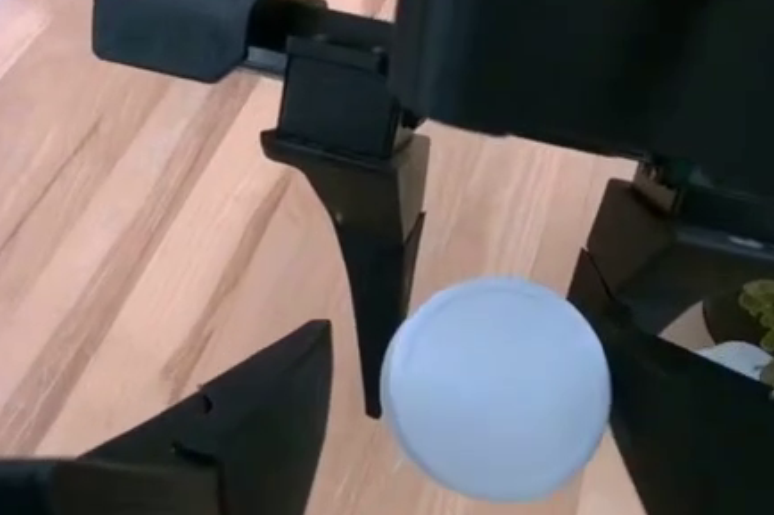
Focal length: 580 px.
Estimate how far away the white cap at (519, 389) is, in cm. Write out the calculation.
Actual span ≈ 3.7 cm
Edge pixels: (382, 389), (609, 389)
Span in the image = 609 − 382 = 227 px
Distance from the camera = focal length × actual span ÷ span in the image = 580 × 3.7 ÷ 227 = 9.5 cm
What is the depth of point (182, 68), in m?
0.107
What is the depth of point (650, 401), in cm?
8.6
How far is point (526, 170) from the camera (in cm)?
33.7
